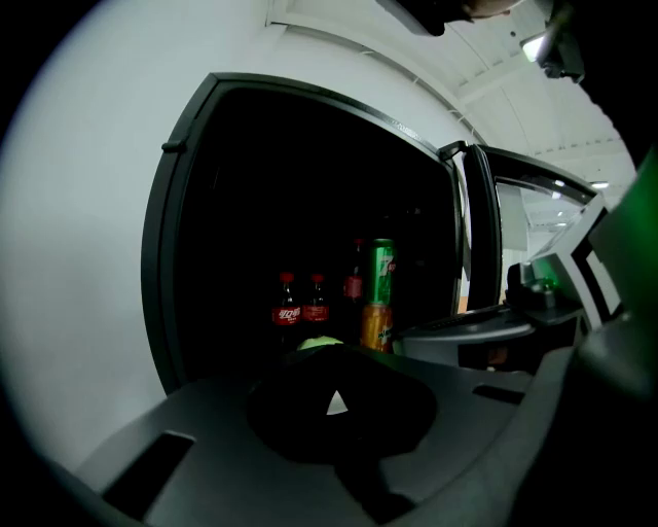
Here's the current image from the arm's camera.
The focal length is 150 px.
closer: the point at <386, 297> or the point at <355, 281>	the point at <386, 297>
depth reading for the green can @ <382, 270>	26.6 cm
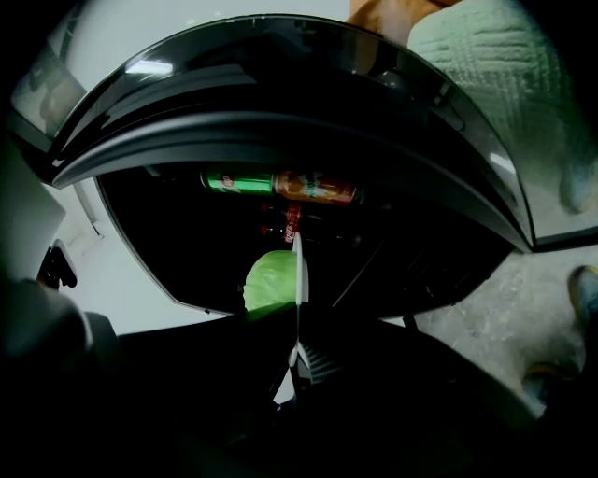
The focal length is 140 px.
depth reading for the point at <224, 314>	27.2 cm
